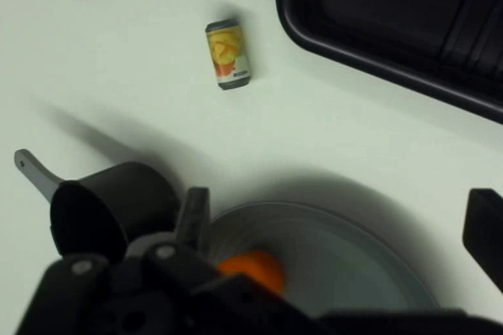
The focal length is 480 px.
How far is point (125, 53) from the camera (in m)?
0.453
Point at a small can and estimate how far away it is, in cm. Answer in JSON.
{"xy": [226, 41], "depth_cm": 37.2}
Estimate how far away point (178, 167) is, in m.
0.466
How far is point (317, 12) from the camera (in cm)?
34.4
